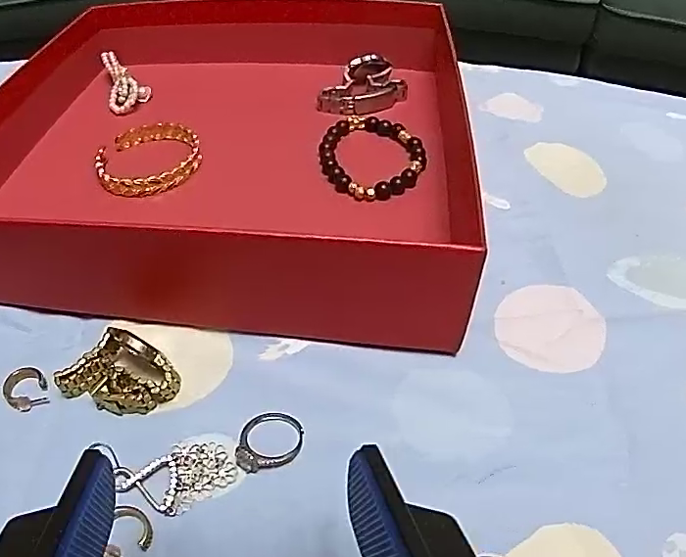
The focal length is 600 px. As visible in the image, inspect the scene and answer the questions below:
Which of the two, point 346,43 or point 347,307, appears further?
point 346,43

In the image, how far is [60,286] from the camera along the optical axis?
21.3cm

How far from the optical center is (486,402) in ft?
0.669

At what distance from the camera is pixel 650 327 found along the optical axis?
0.230 meters

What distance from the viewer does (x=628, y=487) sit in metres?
0.179

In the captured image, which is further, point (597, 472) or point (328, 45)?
point (328, 45)

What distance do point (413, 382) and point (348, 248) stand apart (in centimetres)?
5.7

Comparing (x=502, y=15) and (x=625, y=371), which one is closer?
(x=625, y=371)

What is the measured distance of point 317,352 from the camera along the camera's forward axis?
0.219 metres

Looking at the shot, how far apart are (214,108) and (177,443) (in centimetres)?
22.5

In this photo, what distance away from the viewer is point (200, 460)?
18.5 cm

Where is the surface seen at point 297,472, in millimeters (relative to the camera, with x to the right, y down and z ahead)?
(-13, 61, 184)

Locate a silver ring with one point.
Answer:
(272, 441)

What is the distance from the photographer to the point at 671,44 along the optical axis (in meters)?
0.798

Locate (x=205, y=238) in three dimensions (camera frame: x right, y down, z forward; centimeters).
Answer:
(-4.3, -1.3, 18.7)

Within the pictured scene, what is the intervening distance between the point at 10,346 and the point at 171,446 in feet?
0.286

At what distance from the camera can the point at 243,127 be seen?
0.331 meters

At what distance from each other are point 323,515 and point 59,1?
97.9 centimetres
